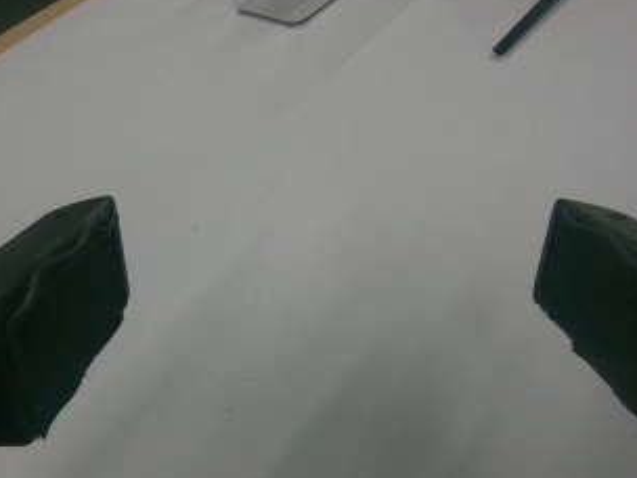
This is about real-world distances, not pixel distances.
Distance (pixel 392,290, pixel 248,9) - 0.217 m
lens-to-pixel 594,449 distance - 0.114 m
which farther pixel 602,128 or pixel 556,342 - Pixel 602,128
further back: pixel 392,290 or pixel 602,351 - Pixel 392,290
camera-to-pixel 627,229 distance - 0.078 m
